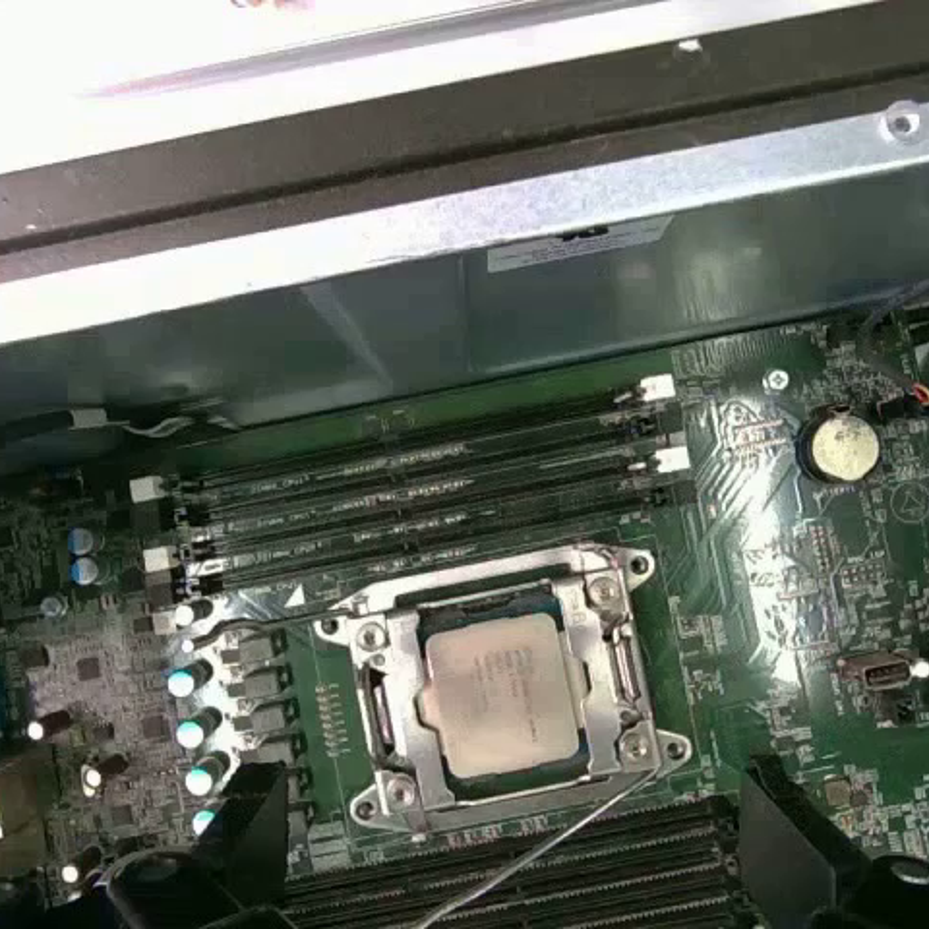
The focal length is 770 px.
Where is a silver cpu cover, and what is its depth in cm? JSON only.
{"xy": [533, 686], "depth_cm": 22.2}
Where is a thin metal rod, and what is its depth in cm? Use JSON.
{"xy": [544, 846], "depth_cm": 22.6}
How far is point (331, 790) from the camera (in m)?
0.23
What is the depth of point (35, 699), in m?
0.23
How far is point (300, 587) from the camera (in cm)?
23.2
